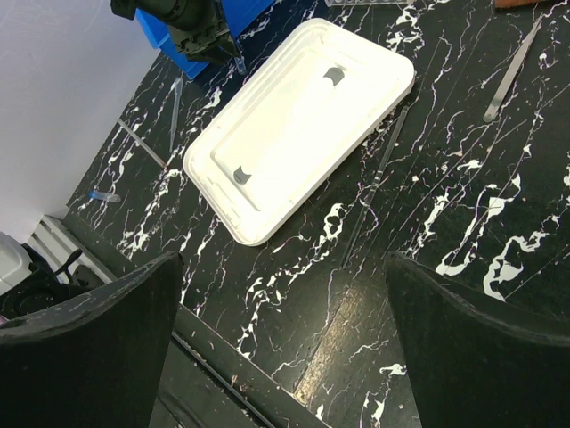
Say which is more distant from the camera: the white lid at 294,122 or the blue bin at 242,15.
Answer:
Looks like the blue bin.
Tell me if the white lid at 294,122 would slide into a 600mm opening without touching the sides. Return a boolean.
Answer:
true
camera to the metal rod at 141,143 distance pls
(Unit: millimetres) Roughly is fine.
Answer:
Approximately 625mm.
